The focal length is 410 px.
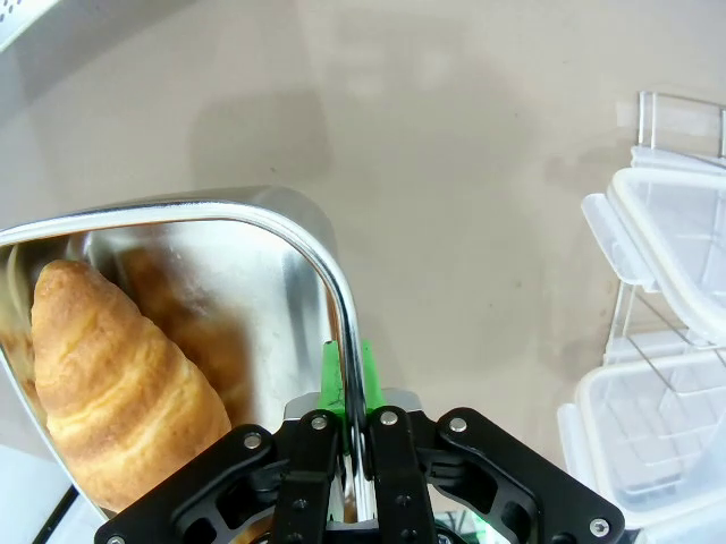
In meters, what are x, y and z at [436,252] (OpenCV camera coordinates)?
(0.052, -0.020, 0.292)

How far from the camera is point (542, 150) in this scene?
252mm

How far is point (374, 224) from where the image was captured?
0.287m

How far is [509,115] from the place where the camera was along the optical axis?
0.801ft

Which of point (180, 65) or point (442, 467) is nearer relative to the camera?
point (442, 467)

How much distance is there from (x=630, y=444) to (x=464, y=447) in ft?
1.328

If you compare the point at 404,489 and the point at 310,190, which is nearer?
the point at 404,489

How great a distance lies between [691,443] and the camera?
0.360 metres

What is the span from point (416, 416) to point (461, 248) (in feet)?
0.636

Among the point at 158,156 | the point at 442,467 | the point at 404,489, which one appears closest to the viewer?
the point at 404,489

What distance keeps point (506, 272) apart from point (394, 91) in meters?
0.151

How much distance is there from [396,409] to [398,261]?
0.632 ft

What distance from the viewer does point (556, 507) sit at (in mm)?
72

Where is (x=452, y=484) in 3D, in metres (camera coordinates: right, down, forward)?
(0.024, 0.056, 0.102)

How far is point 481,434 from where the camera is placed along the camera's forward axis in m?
0.099

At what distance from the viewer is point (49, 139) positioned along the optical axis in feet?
0.905

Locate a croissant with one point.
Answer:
(108, 374)

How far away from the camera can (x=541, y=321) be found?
1.009ft
